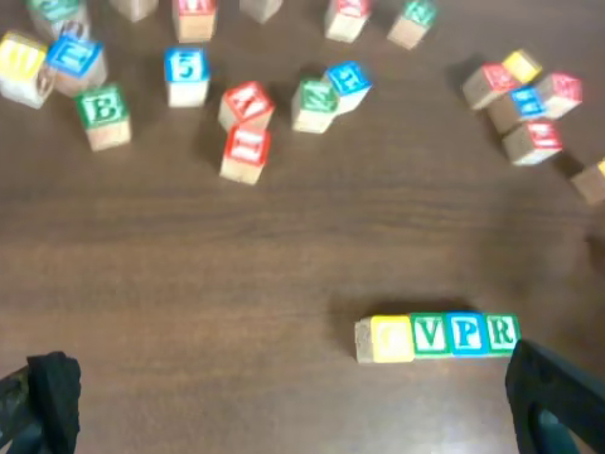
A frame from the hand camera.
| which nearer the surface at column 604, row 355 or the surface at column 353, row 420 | the surface at column 353, row 420 |
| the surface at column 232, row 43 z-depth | 375 millimetres |
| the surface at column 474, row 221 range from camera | 381 millimetres |
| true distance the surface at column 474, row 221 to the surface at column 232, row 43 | 276 millimetres |
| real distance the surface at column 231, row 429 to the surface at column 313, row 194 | 186 millimetres |
